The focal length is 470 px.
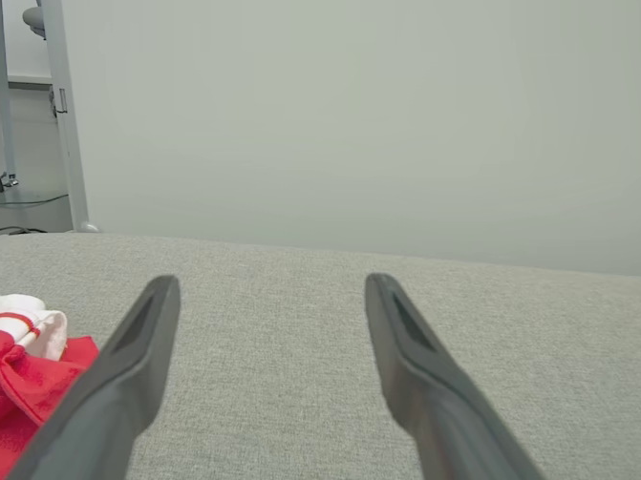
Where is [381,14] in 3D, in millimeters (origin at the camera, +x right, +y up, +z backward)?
(72, 274, -589)

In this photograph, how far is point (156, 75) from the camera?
62.0 cm

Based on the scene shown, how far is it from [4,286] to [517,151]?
632 millimetres

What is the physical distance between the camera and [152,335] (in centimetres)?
8.1

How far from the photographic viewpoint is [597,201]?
0.706 metres

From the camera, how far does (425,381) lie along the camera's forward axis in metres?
0.078

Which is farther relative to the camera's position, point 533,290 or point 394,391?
point 533,290

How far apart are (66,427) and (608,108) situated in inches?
28.87

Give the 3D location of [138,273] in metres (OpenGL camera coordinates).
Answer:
(-0.159, -0.029, -0.388)

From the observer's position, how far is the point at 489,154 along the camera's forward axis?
2.205ft

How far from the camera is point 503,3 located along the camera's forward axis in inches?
23.06

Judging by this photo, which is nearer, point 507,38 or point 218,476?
point 218,476

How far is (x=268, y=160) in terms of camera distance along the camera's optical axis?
0.675 m

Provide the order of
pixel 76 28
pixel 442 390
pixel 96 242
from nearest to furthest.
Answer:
pixel 442 390 → pixel 96 242 → pixel 76 28

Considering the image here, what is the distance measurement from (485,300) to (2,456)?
0.369 m

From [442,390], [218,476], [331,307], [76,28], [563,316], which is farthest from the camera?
[76,28]

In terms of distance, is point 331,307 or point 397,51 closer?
point 331,307

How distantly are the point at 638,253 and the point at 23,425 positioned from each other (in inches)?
32.13

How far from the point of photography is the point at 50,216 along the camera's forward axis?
1.285 meters

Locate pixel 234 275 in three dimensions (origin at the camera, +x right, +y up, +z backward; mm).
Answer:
(-76, -31, -403)

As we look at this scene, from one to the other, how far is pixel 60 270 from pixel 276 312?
0.200 metres

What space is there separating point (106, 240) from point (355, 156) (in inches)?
14.29

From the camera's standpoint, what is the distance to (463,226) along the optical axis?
2.370 ft
